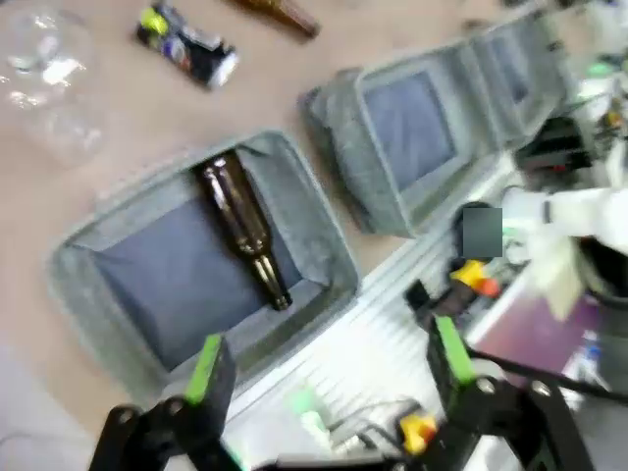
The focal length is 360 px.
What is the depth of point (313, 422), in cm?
59.3
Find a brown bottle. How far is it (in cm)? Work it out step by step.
Position in the image: (243, 226)
Edge pixels: (228, 242), (268, 224)
Span in the image = √((268 − 228)² + (242 − 224)²) = 44 px
Real span ≈ 4.7 cm
Distance = focal length × real span / span in the image = 360 × 4.7 / 44 = 38.5 cm
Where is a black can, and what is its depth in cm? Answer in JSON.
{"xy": [187, 46], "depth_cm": 34.3}
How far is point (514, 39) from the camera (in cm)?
67.6
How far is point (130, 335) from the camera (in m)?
0.359
